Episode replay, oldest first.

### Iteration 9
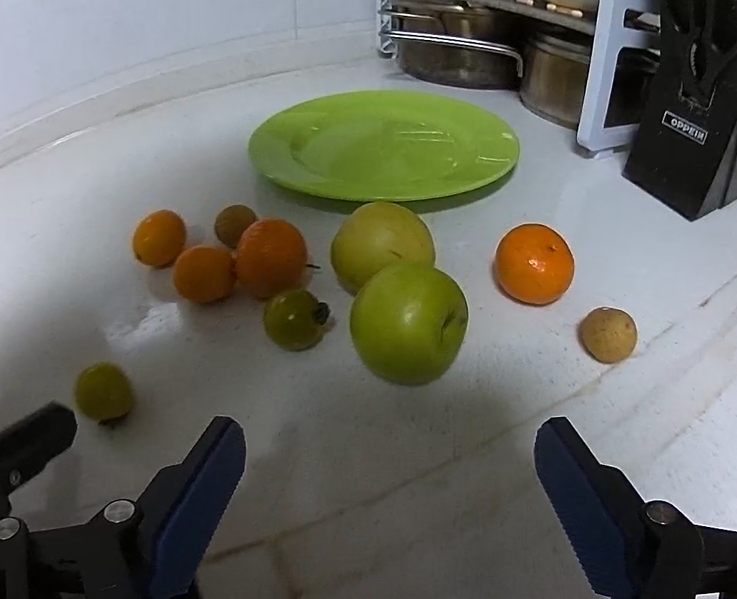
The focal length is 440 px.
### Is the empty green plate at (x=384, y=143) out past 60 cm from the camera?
No

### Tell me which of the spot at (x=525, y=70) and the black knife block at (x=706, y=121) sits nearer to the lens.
The black knife block at (x=706, y=121)

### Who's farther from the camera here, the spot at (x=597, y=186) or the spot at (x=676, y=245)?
The spot at (x=597, y=186)

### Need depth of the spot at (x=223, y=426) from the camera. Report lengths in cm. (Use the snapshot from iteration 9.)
Approx. 10.2 cm

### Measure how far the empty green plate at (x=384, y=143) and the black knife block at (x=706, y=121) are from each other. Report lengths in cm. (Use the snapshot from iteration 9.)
Approx. 26.9 cm


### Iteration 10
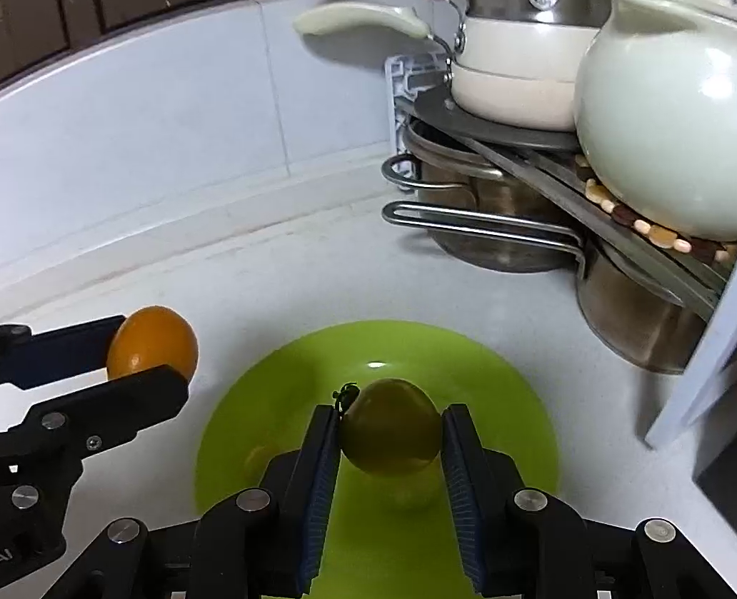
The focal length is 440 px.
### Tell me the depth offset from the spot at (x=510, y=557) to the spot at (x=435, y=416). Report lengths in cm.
Approx. 4.9 cm

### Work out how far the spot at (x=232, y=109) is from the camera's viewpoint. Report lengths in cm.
Approx. 41.2 cm


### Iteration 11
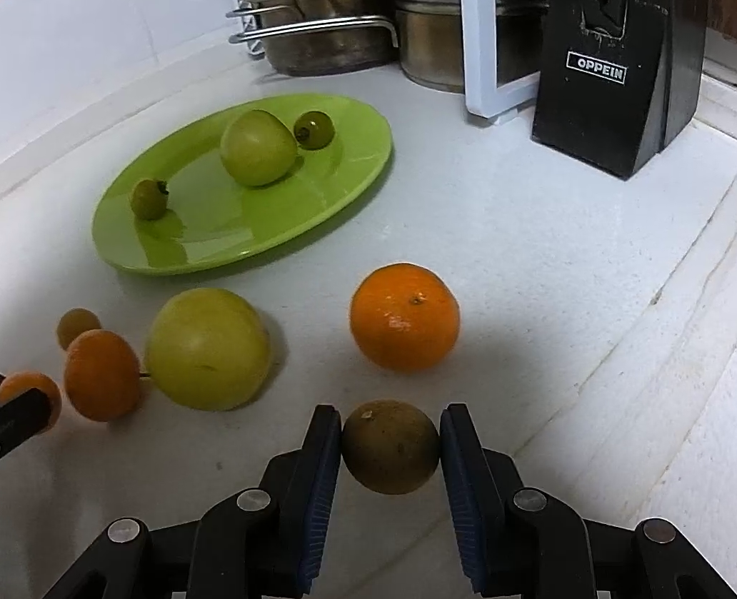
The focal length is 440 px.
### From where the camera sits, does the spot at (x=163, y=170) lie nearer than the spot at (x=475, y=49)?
No

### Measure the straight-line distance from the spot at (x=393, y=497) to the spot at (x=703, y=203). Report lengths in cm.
Approx. 26.2 cm

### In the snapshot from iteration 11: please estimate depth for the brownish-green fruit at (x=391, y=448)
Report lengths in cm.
Approx. 10.6 cm

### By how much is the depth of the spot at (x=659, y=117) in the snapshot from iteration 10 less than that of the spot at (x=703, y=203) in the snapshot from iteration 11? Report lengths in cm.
6.5 cm


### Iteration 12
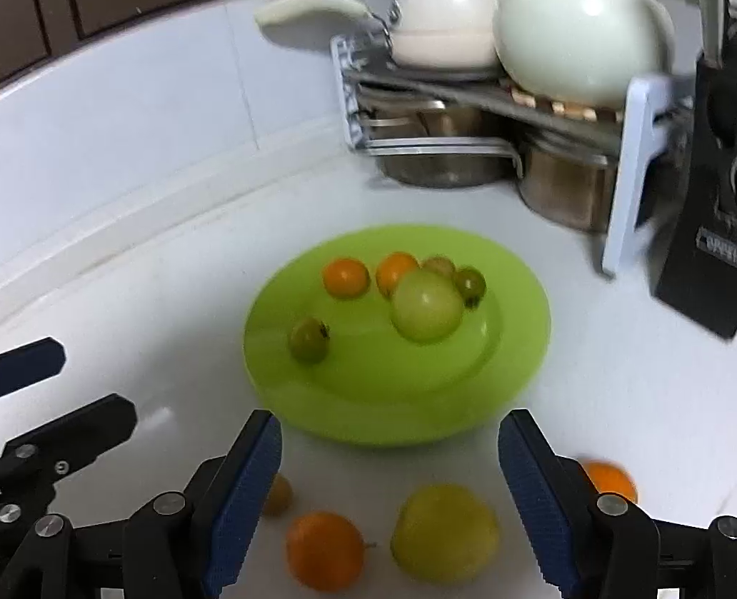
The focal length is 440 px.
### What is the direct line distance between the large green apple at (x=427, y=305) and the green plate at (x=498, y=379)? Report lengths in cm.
Approx. 6.5 cm

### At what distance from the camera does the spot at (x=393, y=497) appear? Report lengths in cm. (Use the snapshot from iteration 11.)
Approx. 14.2 cm


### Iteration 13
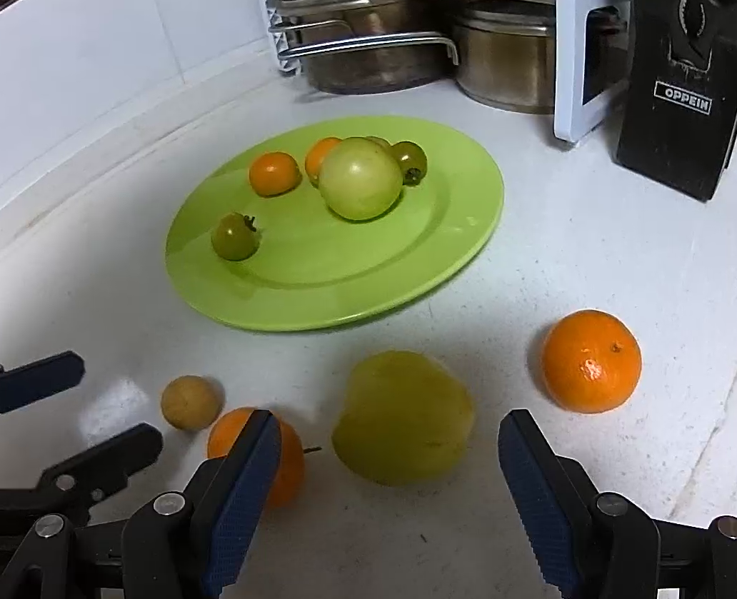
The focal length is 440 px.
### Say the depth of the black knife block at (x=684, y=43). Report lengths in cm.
Approx. 18.7 cm


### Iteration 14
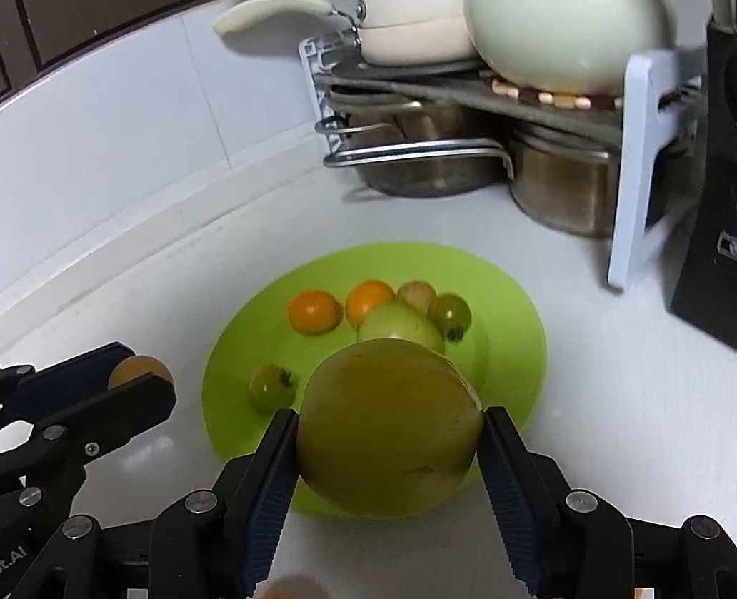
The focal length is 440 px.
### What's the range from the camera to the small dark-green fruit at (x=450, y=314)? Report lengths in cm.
Approx. 26.7 cm

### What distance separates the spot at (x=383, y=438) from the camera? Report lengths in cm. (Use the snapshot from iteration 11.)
Approx. 10.8 cm

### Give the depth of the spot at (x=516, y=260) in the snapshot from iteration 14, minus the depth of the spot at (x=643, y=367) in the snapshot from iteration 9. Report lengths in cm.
14.7 cm

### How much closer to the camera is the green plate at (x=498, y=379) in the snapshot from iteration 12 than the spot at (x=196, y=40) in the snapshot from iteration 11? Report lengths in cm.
22.9 cm

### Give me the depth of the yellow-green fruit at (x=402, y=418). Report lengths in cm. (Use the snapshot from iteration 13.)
Approx. 13.5 cm

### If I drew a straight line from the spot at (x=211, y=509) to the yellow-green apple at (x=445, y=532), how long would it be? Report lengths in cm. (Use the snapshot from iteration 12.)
Approx. 12.4 cm

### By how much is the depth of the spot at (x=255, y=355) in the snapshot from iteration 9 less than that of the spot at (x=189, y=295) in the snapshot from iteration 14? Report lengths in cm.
19.1 cm

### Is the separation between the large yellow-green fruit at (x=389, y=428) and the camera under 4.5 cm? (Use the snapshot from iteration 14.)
No

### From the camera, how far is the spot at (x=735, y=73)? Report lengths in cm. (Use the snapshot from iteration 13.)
Approx. 17.2 cm

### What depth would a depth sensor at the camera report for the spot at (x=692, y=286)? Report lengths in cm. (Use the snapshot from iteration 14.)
Approx. 23.0 cm

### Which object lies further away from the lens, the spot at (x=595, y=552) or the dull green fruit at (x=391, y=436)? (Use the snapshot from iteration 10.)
The dull green fruit at (x=391, y=436)

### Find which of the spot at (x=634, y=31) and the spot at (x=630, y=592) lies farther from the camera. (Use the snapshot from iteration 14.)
The spot at (x=634, y=31)

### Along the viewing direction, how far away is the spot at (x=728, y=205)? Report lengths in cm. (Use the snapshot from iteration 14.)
Approx. 19.0 cm

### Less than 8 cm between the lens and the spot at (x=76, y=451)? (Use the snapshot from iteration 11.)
No

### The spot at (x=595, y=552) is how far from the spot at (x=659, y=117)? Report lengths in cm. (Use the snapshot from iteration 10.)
Approx. 18.7 cm

